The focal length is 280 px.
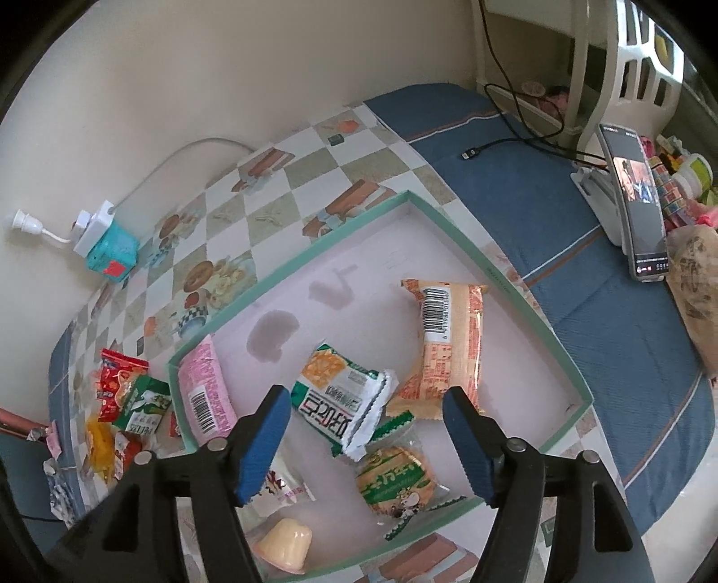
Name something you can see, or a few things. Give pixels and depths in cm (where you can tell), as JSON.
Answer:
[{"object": "green-and-white cracker packet", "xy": [336, 395], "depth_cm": 17.3}, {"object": "orange packet", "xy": [443, 341], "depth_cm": 16.5}, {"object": "stand", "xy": [604, 208]}, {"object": "black cable", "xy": [507, 140]}, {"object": "jelly cup", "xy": [285, 542], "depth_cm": 14.4}, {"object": "pink packet", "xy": [203, 395], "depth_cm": 18.9}]

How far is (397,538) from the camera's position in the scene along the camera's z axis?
0.493 ft

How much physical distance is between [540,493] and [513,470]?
0.013 meters

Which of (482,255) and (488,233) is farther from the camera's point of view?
(488,233)

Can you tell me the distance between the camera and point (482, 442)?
7.1cm

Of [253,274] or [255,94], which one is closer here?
[253,274]

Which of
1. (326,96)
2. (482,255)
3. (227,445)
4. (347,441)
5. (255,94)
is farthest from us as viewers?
(326,96)

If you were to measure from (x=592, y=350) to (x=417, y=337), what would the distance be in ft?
0.507

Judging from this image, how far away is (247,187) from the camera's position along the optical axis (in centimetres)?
33.8

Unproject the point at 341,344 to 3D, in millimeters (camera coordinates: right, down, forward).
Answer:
(-18, 23, 221)

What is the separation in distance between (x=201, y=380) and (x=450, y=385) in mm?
191

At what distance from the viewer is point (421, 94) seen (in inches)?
13.58

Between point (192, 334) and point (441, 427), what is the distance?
0.884ft

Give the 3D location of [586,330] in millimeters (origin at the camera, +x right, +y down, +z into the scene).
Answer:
(189, 13, 177)

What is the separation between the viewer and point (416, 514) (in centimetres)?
15.9

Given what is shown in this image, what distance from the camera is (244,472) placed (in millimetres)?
63

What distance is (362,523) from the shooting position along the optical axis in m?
0.165

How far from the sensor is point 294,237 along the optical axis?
27.6 centimetres
